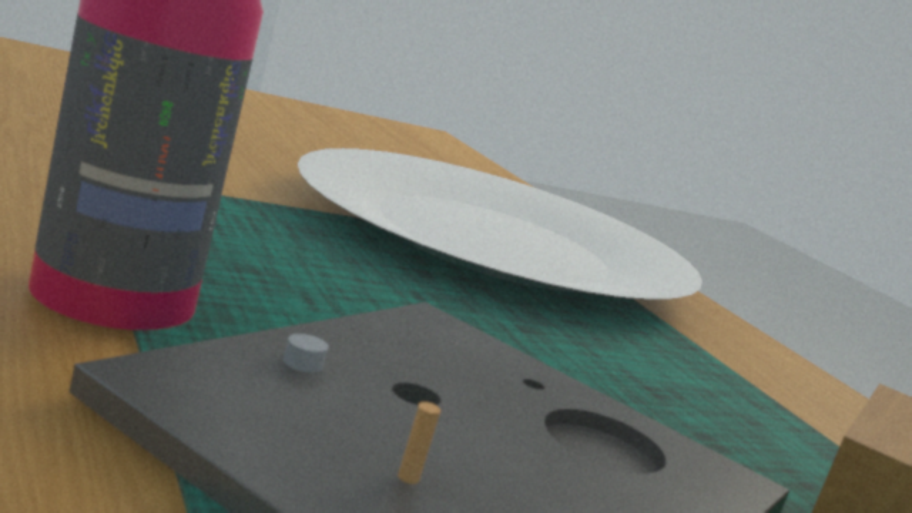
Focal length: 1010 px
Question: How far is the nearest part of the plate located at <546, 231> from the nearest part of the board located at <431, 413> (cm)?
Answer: 6

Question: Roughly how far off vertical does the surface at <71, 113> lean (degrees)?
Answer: 0

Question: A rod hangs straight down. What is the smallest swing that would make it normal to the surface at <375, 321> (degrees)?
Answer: 0

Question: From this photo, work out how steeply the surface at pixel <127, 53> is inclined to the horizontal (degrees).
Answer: 90

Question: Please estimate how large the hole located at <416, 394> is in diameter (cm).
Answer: 2

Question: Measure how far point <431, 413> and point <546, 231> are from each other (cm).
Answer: 42

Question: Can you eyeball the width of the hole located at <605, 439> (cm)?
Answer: 5

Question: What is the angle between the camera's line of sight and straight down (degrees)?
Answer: 75

